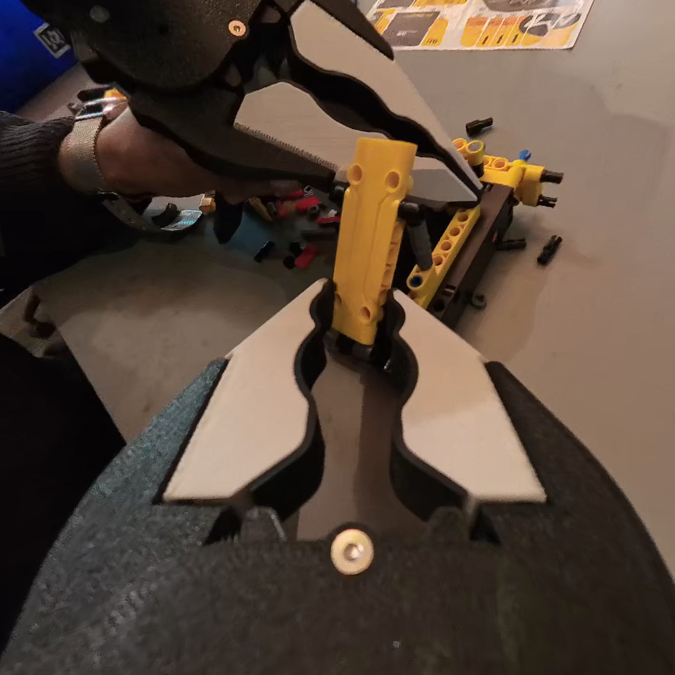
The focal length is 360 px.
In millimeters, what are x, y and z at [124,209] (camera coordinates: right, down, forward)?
(-132, -81, 234)

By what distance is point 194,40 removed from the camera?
0.126 meters

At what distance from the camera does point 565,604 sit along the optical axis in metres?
0.046

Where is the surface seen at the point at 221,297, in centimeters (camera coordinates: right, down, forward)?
(-7.2, -2.6, 23.3)

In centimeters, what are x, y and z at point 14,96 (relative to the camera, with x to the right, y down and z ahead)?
(-40.1, -30.3, 47.0)

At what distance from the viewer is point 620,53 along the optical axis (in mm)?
215

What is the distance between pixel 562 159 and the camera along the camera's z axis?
0.195 meters

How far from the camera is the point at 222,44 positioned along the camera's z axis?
12.7cm

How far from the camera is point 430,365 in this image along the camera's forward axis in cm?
9.3

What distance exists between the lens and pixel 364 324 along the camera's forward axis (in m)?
0.137

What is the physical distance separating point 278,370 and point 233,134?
9.2 centimetres

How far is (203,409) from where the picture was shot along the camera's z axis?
3.29 inches

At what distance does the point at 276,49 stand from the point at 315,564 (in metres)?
0.182

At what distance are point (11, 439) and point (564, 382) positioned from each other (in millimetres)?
315

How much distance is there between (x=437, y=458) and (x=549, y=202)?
6.44 inches

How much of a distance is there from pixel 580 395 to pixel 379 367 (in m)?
0.088

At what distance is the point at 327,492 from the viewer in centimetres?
16.2

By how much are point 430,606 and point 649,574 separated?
0.114 feet
